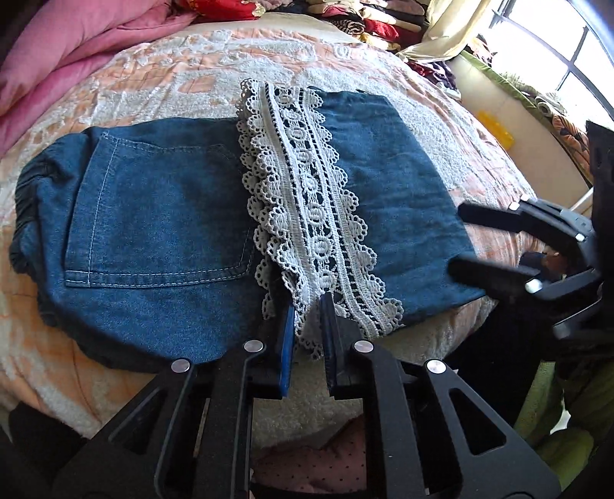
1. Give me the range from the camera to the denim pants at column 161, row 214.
11.1 cm
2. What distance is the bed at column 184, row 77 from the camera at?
22.3 cm
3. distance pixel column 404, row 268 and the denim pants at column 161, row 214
15.2 cm
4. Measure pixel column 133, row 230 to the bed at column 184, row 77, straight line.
25.8 cm
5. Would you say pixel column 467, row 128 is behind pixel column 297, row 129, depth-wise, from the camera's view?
yes
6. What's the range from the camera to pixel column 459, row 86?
119.4 cm
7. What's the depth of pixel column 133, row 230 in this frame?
9.8 cm
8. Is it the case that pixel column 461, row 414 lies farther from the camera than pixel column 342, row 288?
no
